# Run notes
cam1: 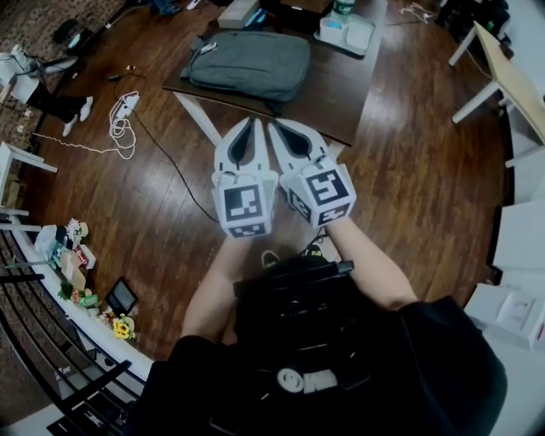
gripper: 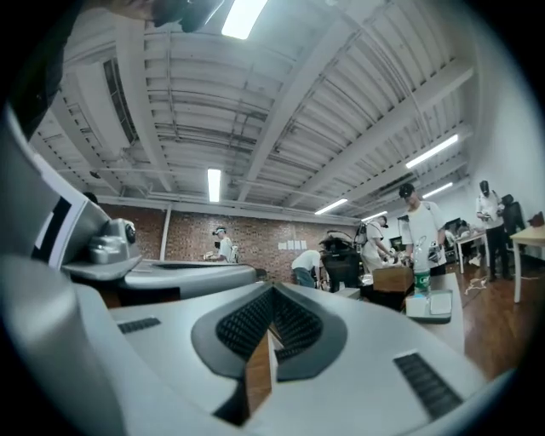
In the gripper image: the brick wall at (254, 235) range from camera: 3.78 m.
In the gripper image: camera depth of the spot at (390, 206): 4.33 m.
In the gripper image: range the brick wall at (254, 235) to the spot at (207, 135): 2.83 m.
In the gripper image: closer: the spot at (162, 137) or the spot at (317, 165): The spot at (162, 137).
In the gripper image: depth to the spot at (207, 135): 1.76 m.
